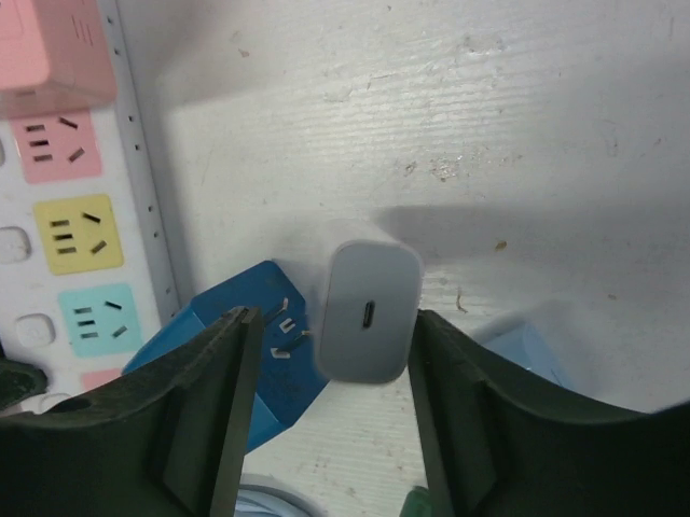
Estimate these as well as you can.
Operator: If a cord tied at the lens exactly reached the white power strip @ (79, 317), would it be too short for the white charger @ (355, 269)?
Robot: no
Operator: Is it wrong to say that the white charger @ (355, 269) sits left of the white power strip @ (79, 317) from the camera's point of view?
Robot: yes
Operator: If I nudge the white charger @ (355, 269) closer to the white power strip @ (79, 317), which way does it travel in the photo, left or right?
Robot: left
